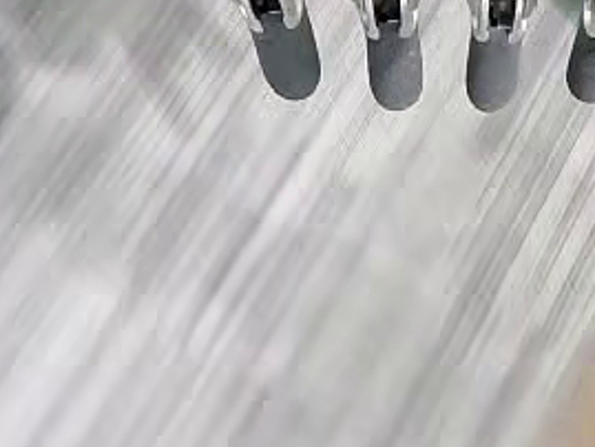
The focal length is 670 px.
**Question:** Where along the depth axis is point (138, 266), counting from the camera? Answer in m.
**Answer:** approximately 0.597 metres

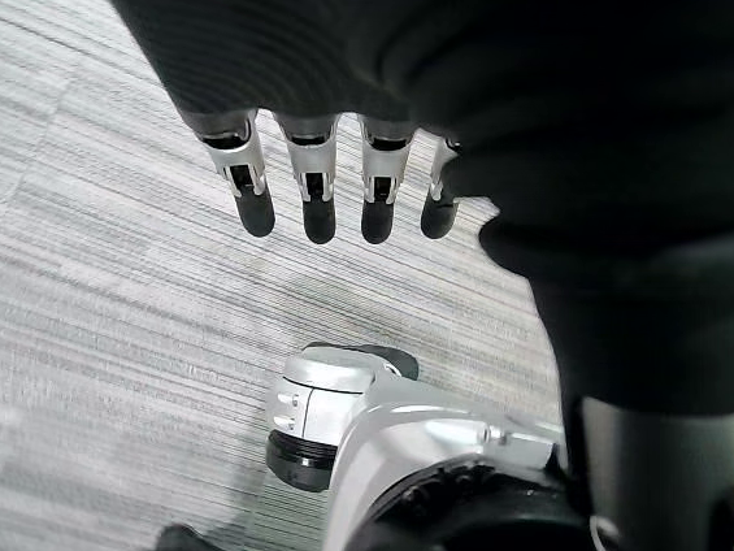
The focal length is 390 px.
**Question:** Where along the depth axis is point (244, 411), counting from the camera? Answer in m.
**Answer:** approximately 0.576 metres

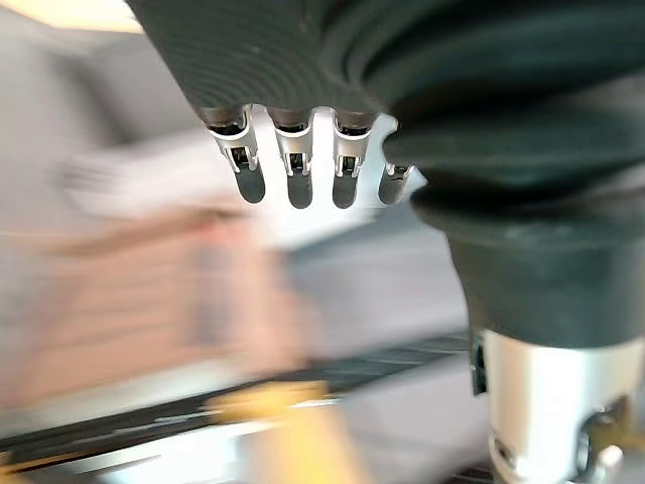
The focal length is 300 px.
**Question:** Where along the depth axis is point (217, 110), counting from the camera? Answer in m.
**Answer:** approximately 0.099 metres

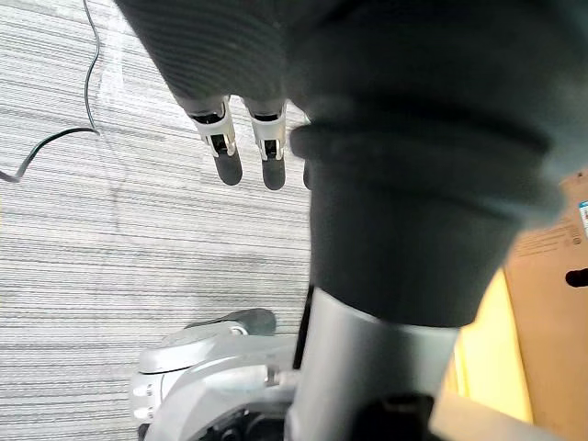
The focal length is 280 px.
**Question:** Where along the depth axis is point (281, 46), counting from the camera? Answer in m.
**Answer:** approximately 0.062 metres

